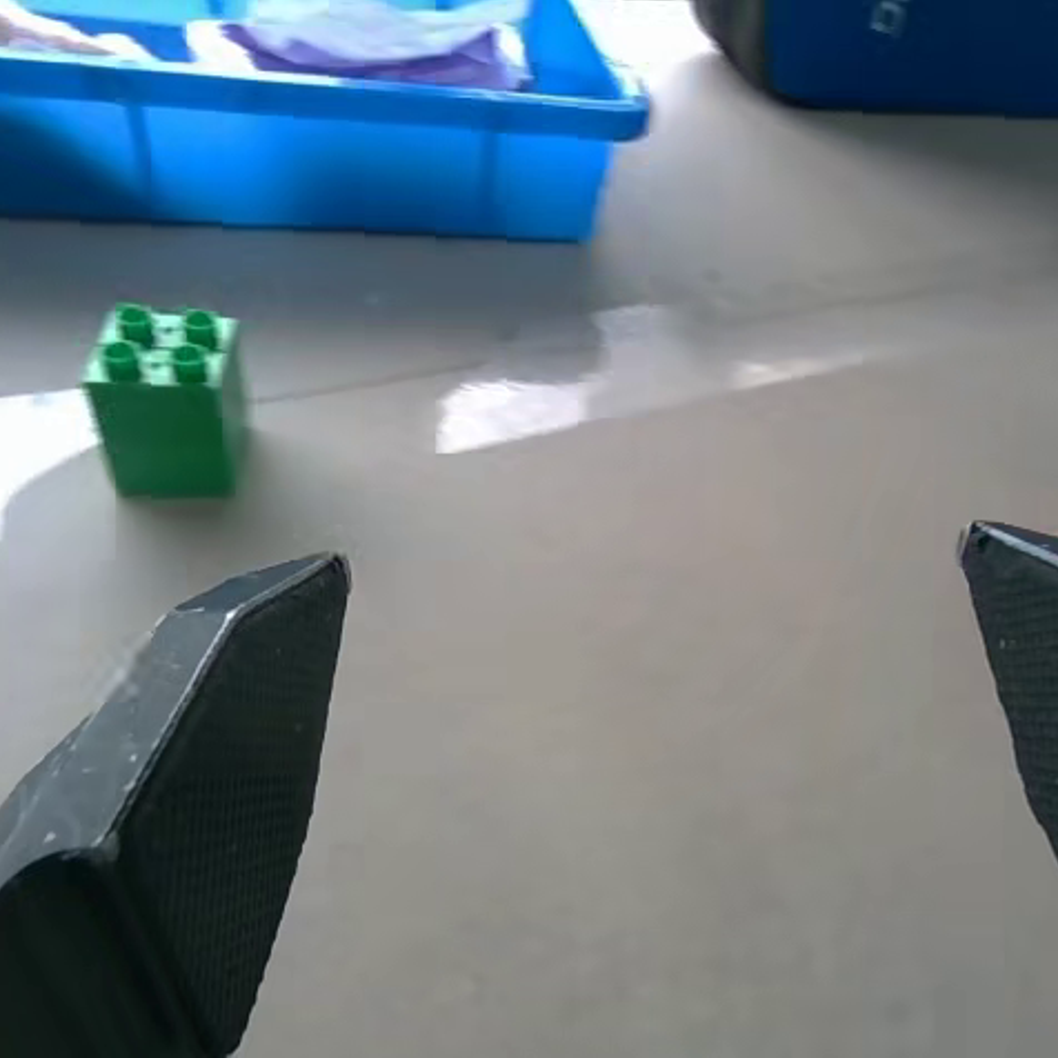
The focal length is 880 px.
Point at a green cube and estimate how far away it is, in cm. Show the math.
Location: (167, 401)
Endpoints: (163, 312), (163, 498)
Size in the image = 498 - 312 = 186 px
Real size ~ 4.8 cm
Depth = focal length * real size / size in the image = 880 * 4.8 / 186 = 22.7 cm
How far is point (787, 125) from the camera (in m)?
0.473
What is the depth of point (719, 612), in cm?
23.1
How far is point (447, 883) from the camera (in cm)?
16.7
